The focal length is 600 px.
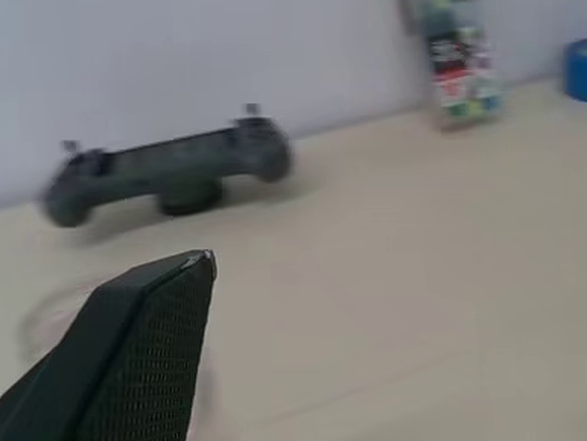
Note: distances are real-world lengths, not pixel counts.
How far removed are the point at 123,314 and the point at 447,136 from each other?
0.57m

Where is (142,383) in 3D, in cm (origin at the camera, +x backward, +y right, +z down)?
(-7.5, -1.8, 2.0)

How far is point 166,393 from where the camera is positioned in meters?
0.08

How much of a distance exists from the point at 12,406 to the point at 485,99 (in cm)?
59.9

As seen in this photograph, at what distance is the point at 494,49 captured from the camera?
68.2 centimetres

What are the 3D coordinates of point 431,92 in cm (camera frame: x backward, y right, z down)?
(-62.2, 14.5, -13.6)

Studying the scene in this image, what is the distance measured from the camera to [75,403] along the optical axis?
64 millimetres

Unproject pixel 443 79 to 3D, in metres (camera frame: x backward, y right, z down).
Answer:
(-0.594, 0.151, -0.142)

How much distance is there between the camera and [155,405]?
0.08m

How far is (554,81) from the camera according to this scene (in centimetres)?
68.9

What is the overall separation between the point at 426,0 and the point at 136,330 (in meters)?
0.60

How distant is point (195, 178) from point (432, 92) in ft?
0.86

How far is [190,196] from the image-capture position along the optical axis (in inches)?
21.23

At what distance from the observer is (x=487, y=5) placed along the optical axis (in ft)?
2.16

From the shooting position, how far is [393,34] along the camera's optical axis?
25.56 inches

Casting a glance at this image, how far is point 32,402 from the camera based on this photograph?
2.60 inches

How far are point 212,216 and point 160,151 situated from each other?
0.08 metres

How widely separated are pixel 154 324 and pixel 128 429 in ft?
0.04
